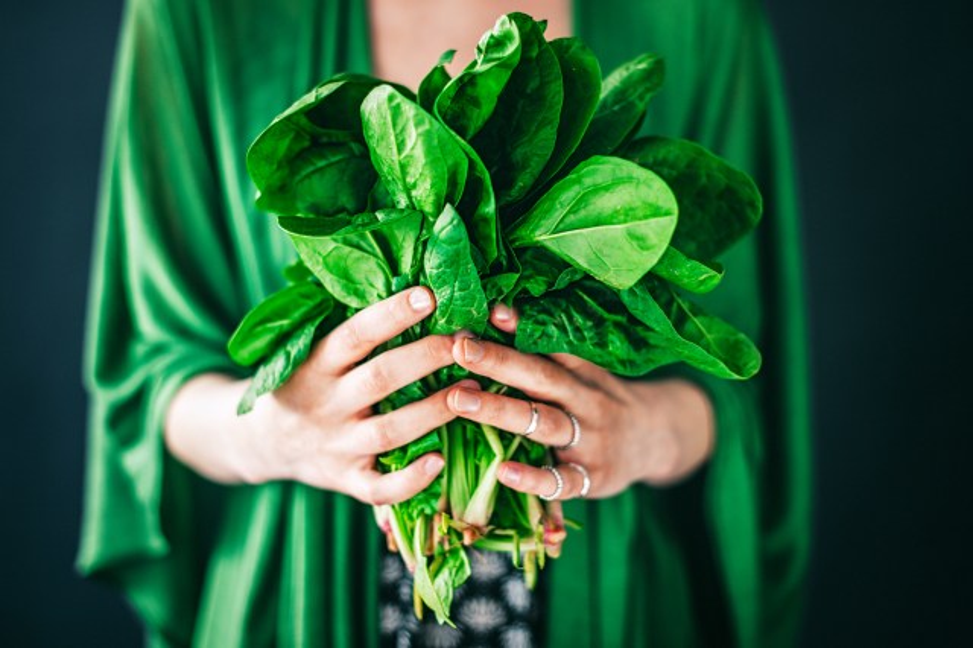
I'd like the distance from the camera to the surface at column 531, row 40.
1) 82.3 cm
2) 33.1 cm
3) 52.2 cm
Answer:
3
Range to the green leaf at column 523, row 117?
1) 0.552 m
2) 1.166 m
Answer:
1
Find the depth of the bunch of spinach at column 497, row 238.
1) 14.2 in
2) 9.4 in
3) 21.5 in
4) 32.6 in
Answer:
3
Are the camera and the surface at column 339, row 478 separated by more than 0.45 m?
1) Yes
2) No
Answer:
1
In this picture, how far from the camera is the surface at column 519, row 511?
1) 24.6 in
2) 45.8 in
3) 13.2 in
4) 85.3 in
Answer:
1
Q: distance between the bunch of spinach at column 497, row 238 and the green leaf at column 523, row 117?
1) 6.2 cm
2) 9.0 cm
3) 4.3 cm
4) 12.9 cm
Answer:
1
